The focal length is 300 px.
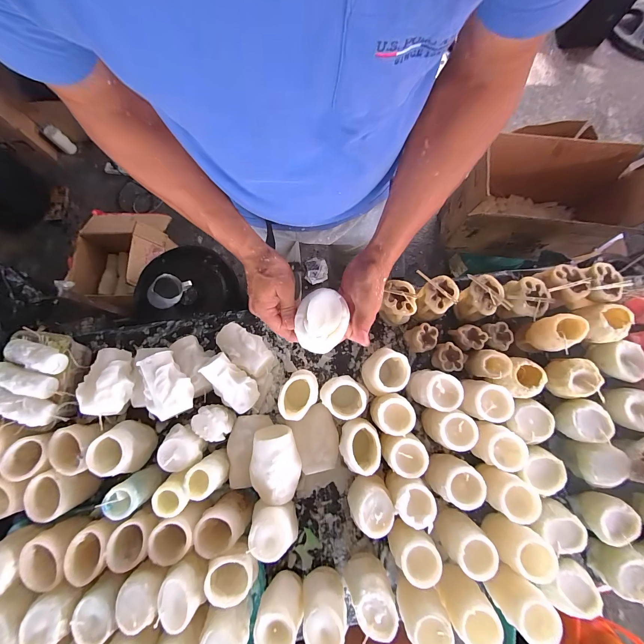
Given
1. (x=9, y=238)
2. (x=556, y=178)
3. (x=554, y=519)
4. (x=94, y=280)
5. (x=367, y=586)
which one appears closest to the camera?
(x=367, y=586)

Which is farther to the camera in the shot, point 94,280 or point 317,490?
point 94,280

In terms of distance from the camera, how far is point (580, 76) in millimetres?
1376

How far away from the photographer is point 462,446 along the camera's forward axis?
0.47 meters

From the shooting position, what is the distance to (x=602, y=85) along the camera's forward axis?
1.37 m

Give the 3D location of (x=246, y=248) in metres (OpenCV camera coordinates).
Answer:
(-0.104, -0.102, 0.411)

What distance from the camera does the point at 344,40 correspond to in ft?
0.57

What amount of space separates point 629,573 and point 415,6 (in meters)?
0.78

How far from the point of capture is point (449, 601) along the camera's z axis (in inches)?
17.74

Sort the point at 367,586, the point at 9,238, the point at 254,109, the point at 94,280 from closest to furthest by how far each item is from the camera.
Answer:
the point at 254,109, the point at 367,586, the point at 94,280, the point at 9,238

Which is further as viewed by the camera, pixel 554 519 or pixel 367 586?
pixel 554 519

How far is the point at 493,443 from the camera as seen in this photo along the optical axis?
0.47 meters

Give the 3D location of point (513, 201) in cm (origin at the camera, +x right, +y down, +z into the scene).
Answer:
(61.7, -38.7, 95.6)

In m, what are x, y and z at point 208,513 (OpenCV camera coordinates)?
(-0.184, 0.310, 0.480)

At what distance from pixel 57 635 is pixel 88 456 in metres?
0.24

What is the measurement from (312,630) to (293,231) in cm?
60.9

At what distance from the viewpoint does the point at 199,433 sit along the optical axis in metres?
0.49

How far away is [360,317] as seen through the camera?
1.286ft

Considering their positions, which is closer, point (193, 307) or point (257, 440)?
point (257, 440)

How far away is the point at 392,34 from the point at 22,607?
808 millimetres

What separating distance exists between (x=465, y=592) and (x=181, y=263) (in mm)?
1069

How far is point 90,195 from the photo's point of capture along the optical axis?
138.4cm

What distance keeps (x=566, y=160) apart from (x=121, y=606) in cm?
136.3
